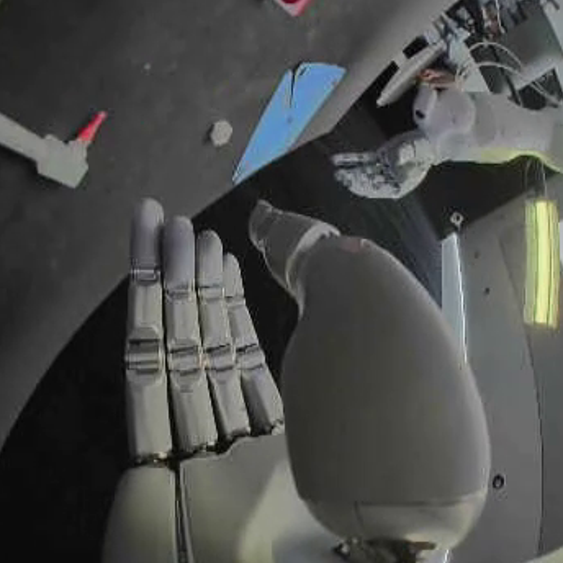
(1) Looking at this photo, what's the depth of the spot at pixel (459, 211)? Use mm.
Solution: about 2035 millimeters
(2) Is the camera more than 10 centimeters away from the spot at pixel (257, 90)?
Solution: yes
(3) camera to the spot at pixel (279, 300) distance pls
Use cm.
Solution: about 84.1 centimeters
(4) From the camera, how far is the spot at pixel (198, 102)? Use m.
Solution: about 0.160 meters
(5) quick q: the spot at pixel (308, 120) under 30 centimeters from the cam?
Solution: no
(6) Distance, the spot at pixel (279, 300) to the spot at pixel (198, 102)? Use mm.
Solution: about 707 millimeters
